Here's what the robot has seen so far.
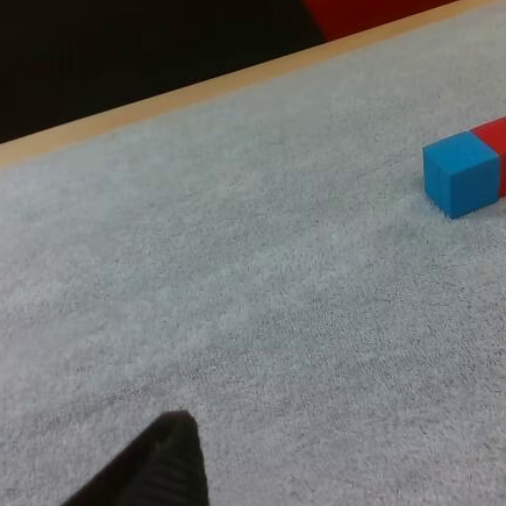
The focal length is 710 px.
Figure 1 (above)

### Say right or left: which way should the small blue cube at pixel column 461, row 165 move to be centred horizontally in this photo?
Left.

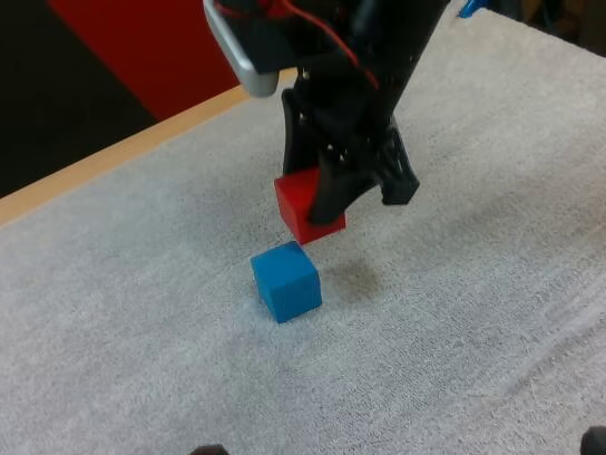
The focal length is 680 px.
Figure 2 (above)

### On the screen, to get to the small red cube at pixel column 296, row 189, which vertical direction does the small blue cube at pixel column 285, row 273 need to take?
Up.

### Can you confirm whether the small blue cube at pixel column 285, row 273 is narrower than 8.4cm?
Yep.

